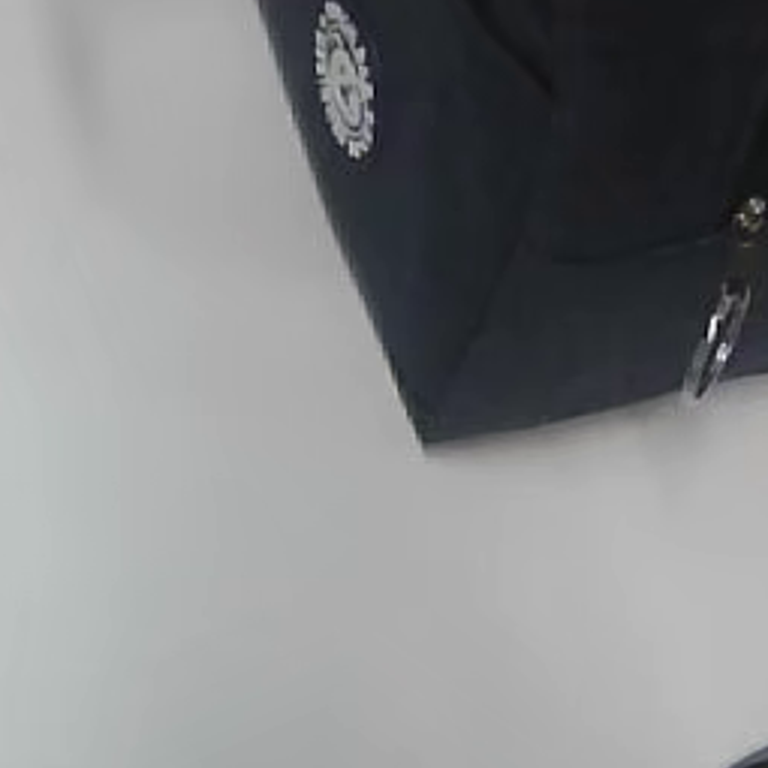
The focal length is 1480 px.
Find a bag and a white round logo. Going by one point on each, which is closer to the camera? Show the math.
Bag: at (630, 91), depth ≈ 25.0 cm
White round logo: at (347, 91), depth ≈ 33.3 cm
Comparison: 25.0 < 33.3
Answer: bag
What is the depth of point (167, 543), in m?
0.351
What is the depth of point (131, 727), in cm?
33.1
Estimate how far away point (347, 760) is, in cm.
33.0
